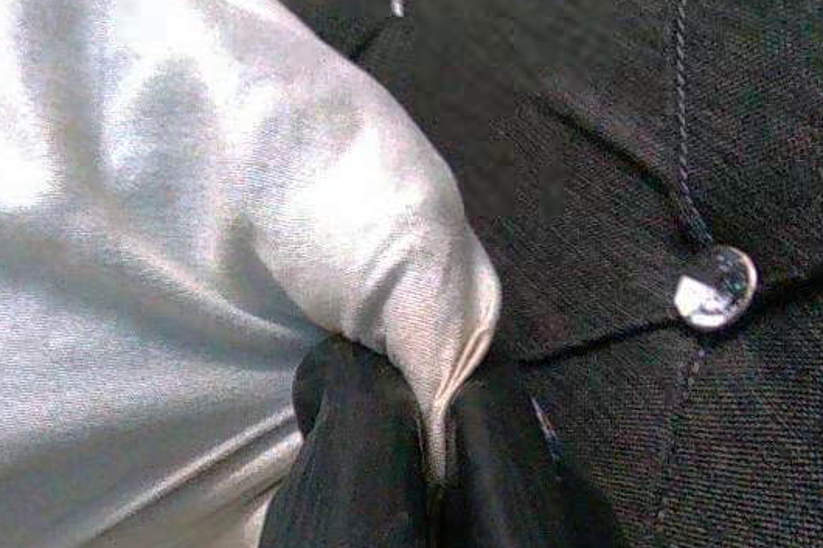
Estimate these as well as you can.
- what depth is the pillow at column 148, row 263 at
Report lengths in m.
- I'd estimate 0.089 m.
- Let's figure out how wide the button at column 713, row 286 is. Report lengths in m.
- The button at column 713, row 286: about 0.016 m.
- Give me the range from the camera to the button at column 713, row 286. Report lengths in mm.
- That's 118 mm.
